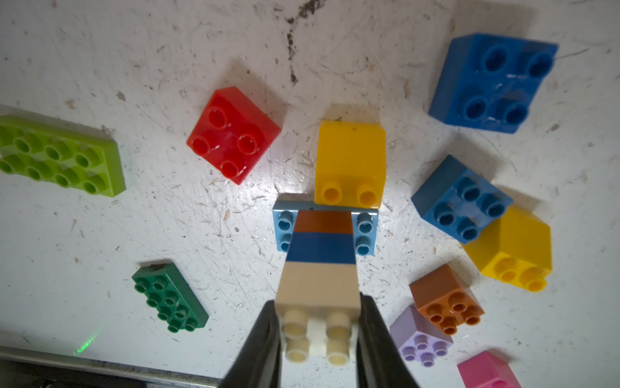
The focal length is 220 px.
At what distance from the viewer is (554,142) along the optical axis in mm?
114

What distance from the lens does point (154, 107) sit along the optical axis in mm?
114

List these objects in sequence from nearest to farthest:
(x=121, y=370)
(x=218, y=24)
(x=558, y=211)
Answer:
(x=218, y=24) < (x=558, y=211) < (x=121, y=370)

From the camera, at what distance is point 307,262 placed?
90 millimetres

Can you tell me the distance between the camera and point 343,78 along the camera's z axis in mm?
105

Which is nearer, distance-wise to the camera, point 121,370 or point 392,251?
point 392,251

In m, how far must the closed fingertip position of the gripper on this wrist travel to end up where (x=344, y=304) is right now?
0.028

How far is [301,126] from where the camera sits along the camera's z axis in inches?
4.56

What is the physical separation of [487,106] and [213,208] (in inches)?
5.90

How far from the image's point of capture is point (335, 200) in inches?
3.78

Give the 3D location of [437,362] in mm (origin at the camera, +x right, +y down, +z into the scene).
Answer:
(114, 151, 203)

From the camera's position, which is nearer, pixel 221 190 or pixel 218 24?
pixel 218 24

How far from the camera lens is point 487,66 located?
0.275ft

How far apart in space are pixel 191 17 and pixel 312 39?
55 mm

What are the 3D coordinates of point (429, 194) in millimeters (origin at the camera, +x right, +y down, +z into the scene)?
(62, 2, 118)

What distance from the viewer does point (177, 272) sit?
162 mm

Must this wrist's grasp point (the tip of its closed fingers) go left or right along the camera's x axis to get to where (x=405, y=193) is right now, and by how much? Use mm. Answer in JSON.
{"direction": "right", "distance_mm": 53}

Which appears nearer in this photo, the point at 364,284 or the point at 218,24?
the point at 218,24

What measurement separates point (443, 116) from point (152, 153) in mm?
153

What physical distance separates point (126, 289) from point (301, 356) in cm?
17.6

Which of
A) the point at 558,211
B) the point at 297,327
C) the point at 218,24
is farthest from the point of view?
the point at 558,211

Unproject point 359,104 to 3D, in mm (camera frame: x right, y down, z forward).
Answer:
(22, -40, 110)

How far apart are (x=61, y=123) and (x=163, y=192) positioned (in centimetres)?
6.0

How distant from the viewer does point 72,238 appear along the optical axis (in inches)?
6.02

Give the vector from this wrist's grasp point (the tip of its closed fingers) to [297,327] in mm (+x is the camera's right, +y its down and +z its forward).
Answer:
(-6, -7, -21)

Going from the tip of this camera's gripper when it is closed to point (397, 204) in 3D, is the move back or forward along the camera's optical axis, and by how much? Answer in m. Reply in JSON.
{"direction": "forward", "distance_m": 0.038}

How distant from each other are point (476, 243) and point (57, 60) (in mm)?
237
